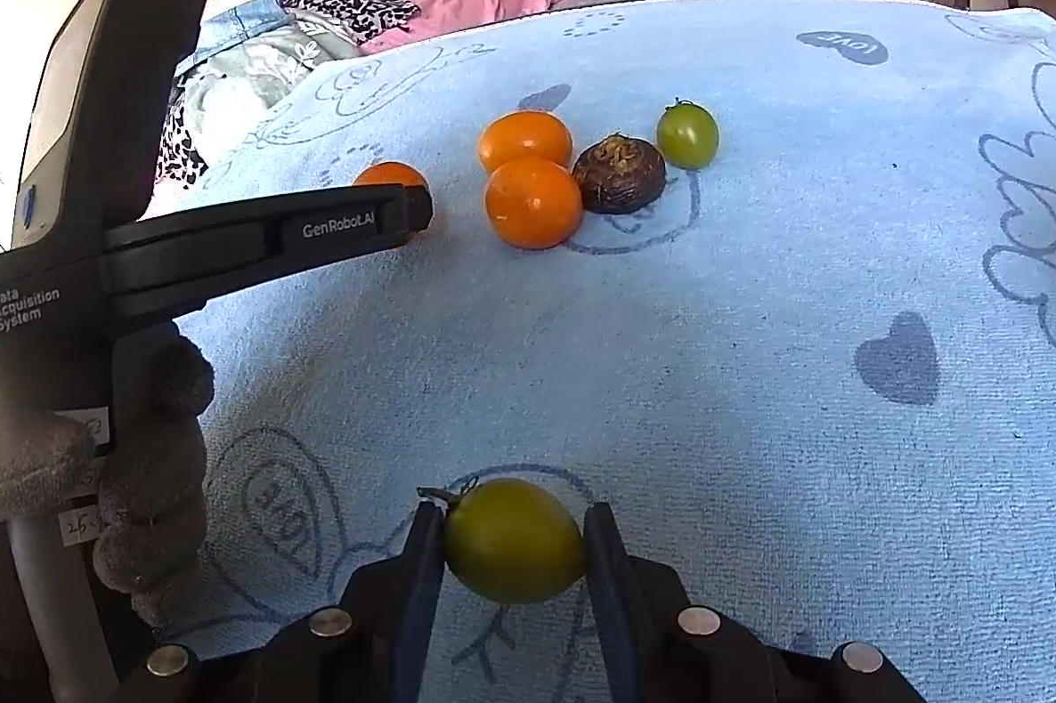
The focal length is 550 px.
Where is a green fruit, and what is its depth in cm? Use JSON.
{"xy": [514, 539], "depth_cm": 10.9}
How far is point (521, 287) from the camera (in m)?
0.209
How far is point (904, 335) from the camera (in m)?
0.145
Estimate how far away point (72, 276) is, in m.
0.084
